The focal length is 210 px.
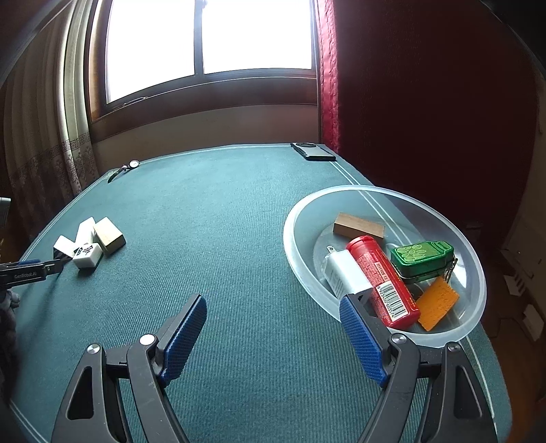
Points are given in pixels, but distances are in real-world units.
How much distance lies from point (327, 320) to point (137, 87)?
1118 mm

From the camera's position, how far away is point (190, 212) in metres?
0.282

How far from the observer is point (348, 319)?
99 mm

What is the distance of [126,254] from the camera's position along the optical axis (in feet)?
0.707

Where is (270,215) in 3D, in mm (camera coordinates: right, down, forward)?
(-4, -32, 272)

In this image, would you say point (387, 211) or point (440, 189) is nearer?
point (387, 211)

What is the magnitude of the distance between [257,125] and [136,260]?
2.186 ft

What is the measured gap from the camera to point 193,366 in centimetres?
12.3

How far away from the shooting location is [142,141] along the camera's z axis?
2.245 feet

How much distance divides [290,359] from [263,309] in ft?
0.157

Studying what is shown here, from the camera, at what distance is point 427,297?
143 millimetres

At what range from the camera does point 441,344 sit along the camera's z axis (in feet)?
0.310

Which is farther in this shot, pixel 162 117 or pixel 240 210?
pixel 162 117

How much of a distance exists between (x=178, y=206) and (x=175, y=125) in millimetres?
591

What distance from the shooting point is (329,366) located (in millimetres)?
125

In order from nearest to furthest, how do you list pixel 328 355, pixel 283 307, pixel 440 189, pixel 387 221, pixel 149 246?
pixel 328 355
pixel 283 307
pixel 149 246
pixel 387 221
pixel 440 189

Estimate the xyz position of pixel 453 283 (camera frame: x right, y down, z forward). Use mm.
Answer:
(199, 48, 168)
